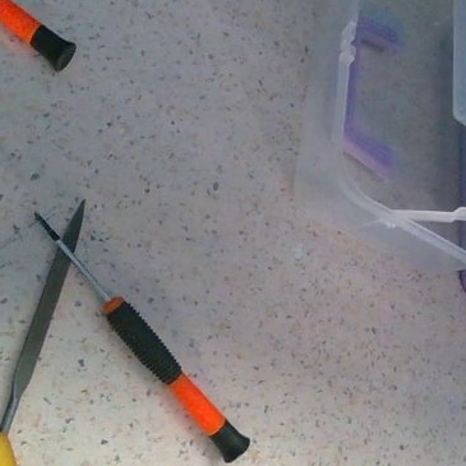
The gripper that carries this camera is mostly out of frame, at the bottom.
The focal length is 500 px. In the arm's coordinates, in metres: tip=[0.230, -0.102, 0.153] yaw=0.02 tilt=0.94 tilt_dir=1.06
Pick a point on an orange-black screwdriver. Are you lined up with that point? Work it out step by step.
Orange-black screwdriver: pixel (17, 19)
Spot straight below the gripper: (67, 444)
Offset right in the image ≈ -0.048 m
Offset up in the image ≈ 0.186 m
Image right, in the arm's axes = (cos(yaw), sin(yaw)) = (cos(0.02), sin(0.02)) = (1.000, 0.020)
Image up, in the arm's axes = (-sin(yaw), cos(yaw)) = (-0.020, 1.000)
Move = offset right × image right + offset up × image up = -0.048 × (1.000, 0.020) + 0.186 × (-0.020, 1.000) = (-0.052, 0.185) m
New position = tip + move = (0.230, -0.102) + (-0.052, 0.185) = (0.178, 0.083) m
Distance to move = √((-0.052)² + 0.185²) = 0.192 m
Lined up (within 0.02 m)? 0.192 ≥ 0.02, so no
